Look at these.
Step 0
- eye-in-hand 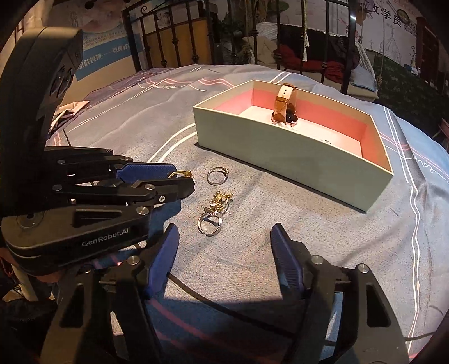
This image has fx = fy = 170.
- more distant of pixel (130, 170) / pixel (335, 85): pixel (335, 85)
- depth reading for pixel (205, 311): 8.0 centimetres
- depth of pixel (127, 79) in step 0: 60.8 centimetres
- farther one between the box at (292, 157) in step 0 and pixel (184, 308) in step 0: the box at (292, 157) in step 0
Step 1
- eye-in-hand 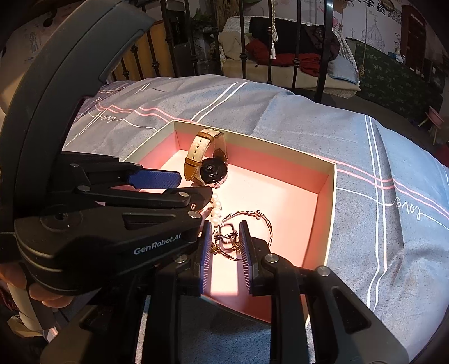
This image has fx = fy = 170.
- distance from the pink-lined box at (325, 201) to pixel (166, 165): 19.1 centimetres
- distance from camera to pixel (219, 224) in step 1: 16.1 centimetres
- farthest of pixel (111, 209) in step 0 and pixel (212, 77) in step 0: pixel (212, 77) in step 0
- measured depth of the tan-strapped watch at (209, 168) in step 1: 19.7 centimetres
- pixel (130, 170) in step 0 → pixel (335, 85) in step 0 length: 137.4 centimetres
